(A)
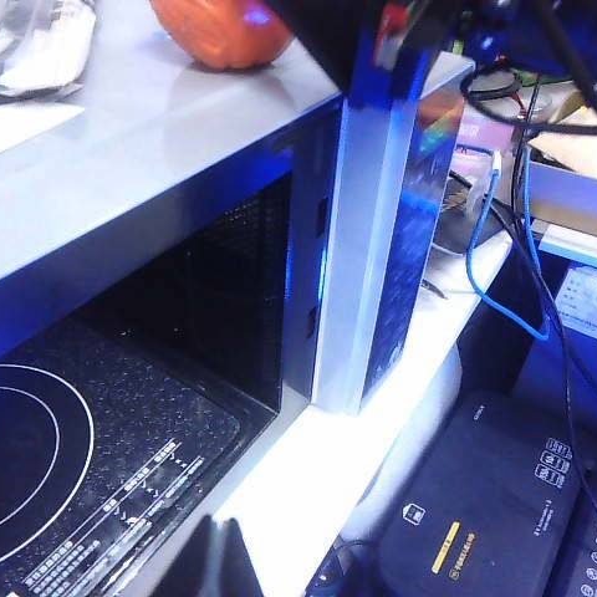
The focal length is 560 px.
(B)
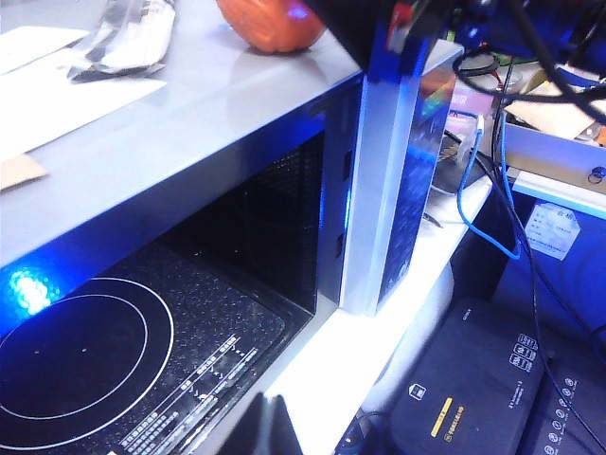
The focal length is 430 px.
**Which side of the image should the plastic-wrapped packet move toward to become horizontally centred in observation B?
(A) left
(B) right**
B

